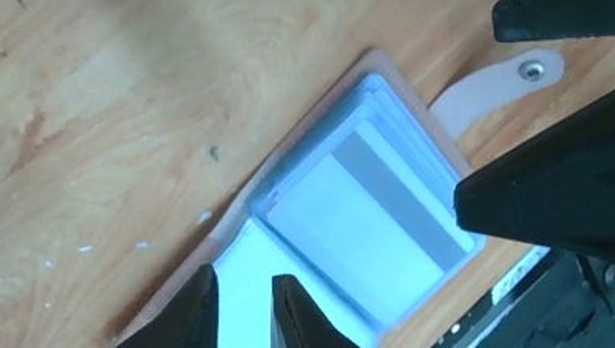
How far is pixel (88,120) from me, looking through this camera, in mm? 231 mm
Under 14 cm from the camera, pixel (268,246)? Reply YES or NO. NO
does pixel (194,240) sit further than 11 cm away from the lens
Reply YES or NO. YES
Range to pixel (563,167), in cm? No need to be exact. 13 cm
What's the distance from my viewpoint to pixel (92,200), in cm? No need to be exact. 24 cm
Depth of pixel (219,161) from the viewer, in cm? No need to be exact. 26 cm
